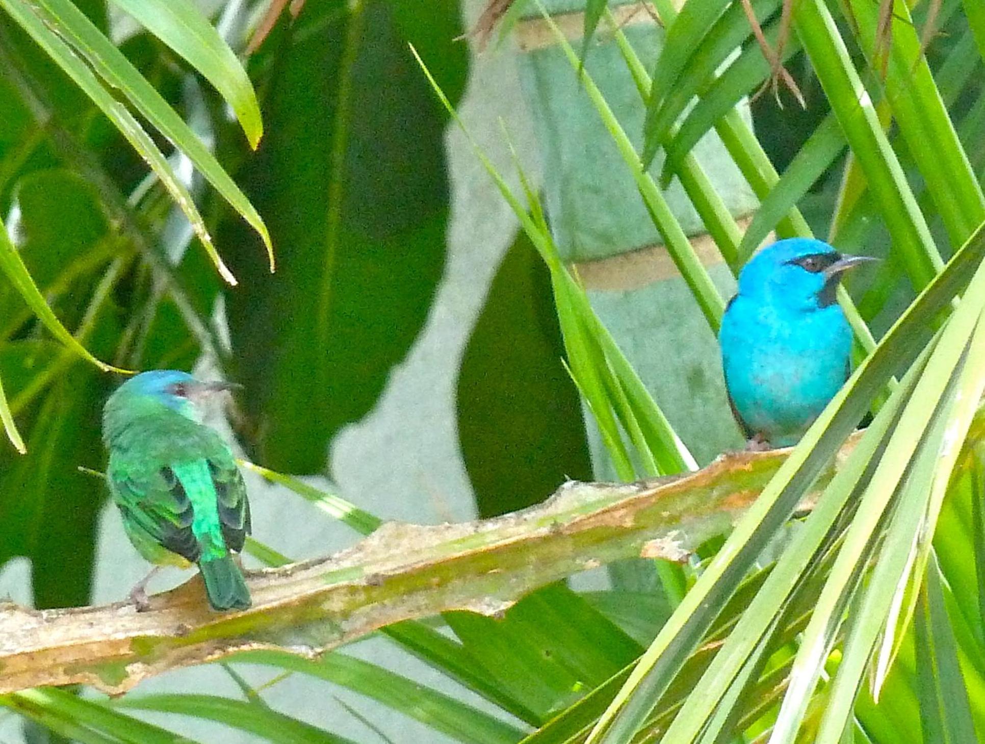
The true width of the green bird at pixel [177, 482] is 1.9 inches.
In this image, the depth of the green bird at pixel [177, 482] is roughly 26.5 inches.
